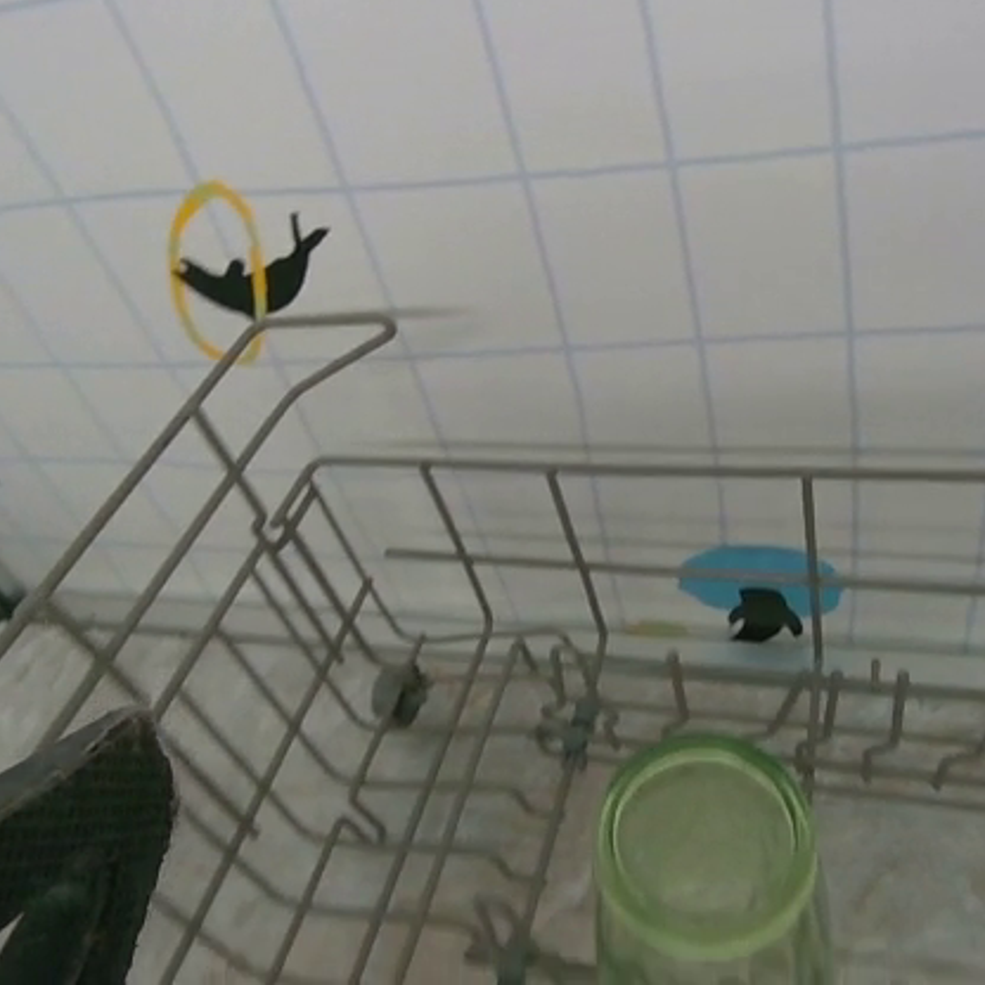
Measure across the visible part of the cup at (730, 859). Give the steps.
Physical size ≈ 5.8 cm
Edge pixels: (595, 859), (815, 859)
Apparent size = 815 − 595 = 220 px
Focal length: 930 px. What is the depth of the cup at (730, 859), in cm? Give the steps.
Depth = focal length × physical size / apparent size = 930 × 5.8 / 220 = 24.5 cm
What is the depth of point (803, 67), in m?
0.32
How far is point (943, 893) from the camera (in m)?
0.39
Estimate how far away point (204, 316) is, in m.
0.46
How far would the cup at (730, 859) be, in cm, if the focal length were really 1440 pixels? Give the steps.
Depth = focal length × physical size / apparent size = 1440 × 5.8 / 220 = 38.0 cm
